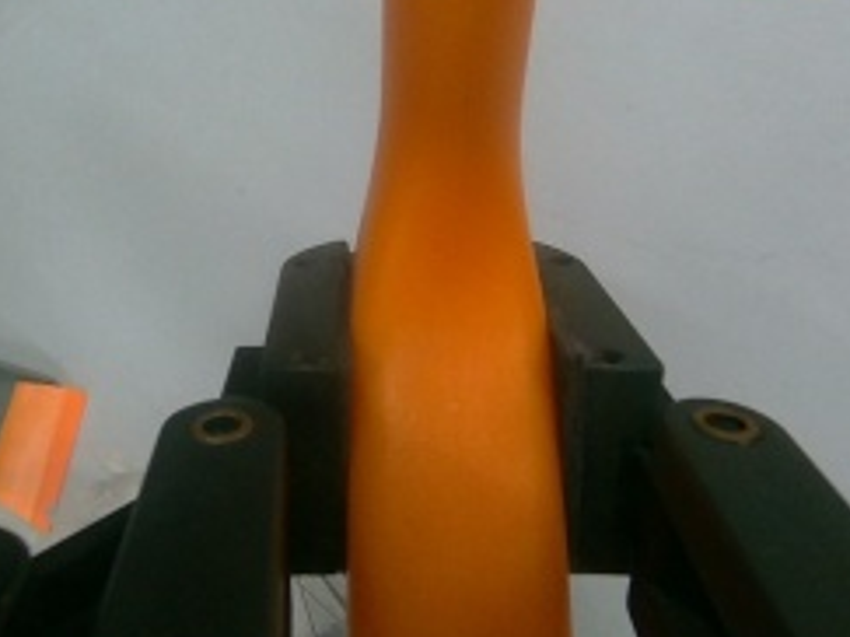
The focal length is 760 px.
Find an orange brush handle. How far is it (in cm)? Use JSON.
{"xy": [459, 617], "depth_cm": 6.7}
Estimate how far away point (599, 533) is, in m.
0.077
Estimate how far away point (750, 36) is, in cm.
20.8
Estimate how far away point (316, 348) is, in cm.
8.0
